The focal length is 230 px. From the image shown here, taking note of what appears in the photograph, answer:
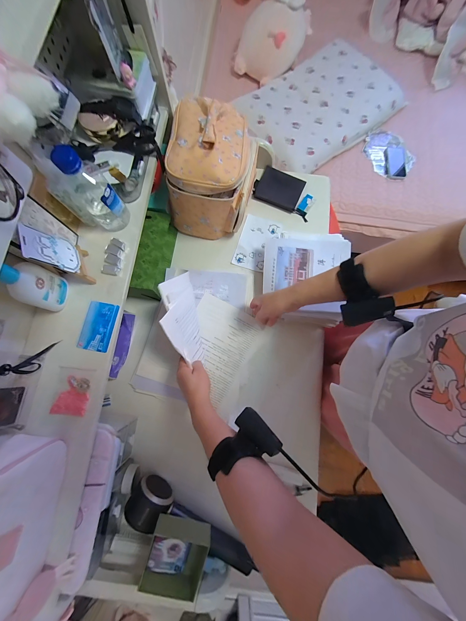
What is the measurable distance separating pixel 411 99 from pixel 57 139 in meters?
1.343

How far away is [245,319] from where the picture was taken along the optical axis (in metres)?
0.541

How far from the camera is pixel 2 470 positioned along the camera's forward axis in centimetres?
26.5

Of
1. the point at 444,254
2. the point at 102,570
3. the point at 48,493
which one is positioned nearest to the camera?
the point at 444,254

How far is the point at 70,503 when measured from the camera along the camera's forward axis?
1.141ft

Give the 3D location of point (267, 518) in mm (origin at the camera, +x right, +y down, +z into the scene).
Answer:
(38, 228, 249)

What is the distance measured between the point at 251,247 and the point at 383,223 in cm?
68.3

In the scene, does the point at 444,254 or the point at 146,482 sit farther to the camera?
the point at 146,482

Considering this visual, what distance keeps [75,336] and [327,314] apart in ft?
1.601

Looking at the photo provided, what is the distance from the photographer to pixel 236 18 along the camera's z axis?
1011 millimetres

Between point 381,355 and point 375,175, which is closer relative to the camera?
point 381,355

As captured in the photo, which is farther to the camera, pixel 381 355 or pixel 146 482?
pixel 146 482

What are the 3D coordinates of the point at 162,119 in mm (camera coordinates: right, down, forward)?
(-158, -427, 507)

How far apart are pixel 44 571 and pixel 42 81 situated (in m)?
0.561

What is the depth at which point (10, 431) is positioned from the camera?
34.7 cm

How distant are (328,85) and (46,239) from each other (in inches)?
46.71

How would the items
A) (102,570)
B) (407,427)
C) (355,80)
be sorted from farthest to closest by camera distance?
(355,80) → (102,570) → (407,427)

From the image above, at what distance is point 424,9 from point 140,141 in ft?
4.833

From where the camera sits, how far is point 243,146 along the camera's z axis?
474mm

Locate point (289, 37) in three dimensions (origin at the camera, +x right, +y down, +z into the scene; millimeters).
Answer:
(214, -1033, 859)

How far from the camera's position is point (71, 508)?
1.153 feet

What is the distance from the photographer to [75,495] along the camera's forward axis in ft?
1.166

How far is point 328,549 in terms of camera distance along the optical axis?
0.222 m
